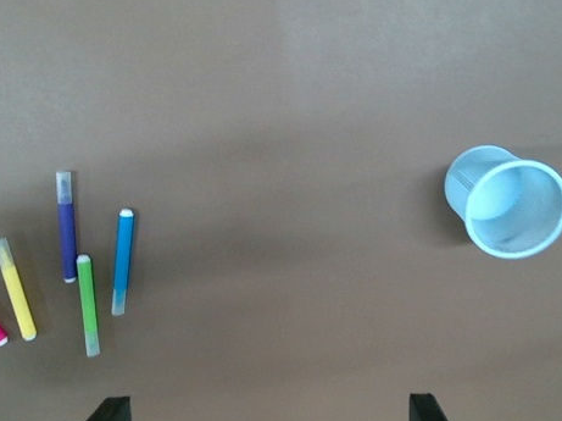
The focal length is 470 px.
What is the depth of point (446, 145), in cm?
49.1
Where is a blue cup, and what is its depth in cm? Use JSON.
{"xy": [512, 200], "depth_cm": 49.6}
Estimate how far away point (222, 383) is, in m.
0.60
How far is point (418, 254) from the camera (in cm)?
52.9
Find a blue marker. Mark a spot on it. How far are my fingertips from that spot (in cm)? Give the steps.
Where the fingertips would meet: pixel (271, 404), depth ~ 16.4 cm
Blue marker: pixel (62, 176), depth ~ 51.8 cm
Forward = object depth - fingertip depth = 51.8 - 16.4 = 35.4 cm
Right of the fingertips ~ -25.4 cm
Down from the fingertips ~ -12.2 cm
Distance = sqrt(forward**2 + right**2 + down**2) = sqrt(35.4**2 + (-25.4)**2 + (-12.2)**2) = 45.2 cm
